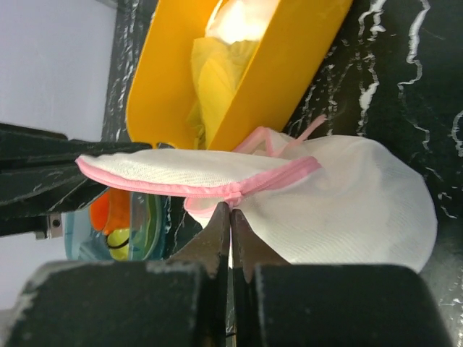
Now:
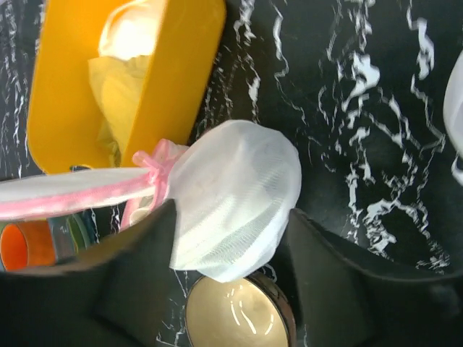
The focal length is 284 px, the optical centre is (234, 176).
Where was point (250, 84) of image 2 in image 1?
[364, 89]
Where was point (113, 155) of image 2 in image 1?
[198, 139]
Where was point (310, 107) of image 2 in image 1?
[440, 130]
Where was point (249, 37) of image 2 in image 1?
[375, 32]
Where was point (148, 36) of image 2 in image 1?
[258, 20]
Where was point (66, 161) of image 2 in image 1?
[156, 135]
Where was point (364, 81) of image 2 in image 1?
out of view
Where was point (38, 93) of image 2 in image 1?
[143, 67]
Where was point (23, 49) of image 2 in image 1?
[141, 21]
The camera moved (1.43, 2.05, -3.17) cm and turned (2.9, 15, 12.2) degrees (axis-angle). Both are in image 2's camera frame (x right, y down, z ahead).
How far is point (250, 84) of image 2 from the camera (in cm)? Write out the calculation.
Match in image 1: (364, 89)
Lens distortion: small
With the camera's turn undone = (364, 89) rotated by (-2.9, -15, -12.2) degrees = (264, 94)
Parallax in x = 264 - 250 = 14 px
Pixels from centre = 264 - 234 = 30 px
Depth = (focal length * move right - pixels from centre * move ahead) / parallax = (284 * 1.43 - 30 * (-3.17)) / 14 = (406.12 - (-95.1)) / 14 = 501.22 / 14 = 35.8 cm
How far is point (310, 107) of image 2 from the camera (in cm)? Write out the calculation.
Match in image 1: (440, 130)
Lens distortion: small
With the camera's turn undone = (440, 130) rotated by (-2.9, -15, -12.2) degrees = (332, 120)
Parallax in x = 332 - 310 = 22 px
Pixels from centre = 332 - 234 = 98 px
Depth = (focal length * move right - pixels from centre * move ahead) / parallax = (284 * 1.43 - 98 * (-3.17)) / 22 = (406.12 - (-310.66)) / 22 = 716.78 / 22 = 32.6 cm
